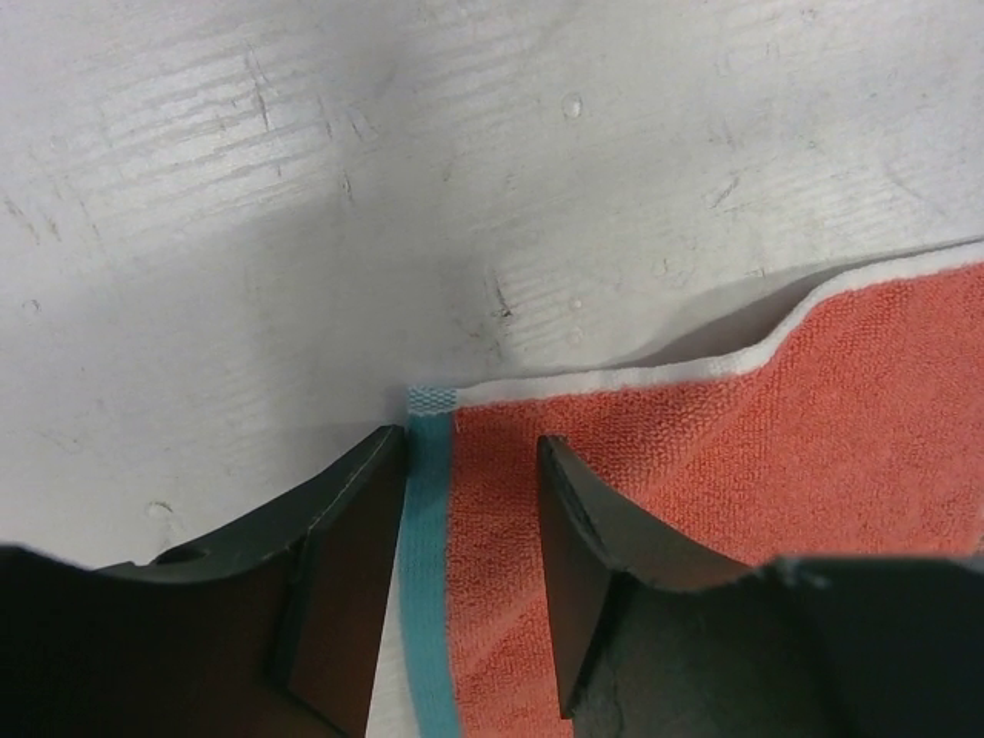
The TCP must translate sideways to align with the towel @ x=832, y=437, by 10.6 cm to the right.
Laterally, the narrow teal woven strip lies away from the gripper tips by 0.9 cm to the left.
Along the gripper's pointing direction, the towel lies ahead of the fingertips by 1.9 cm.
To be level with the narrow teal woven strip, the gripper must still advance 0.7 cm.
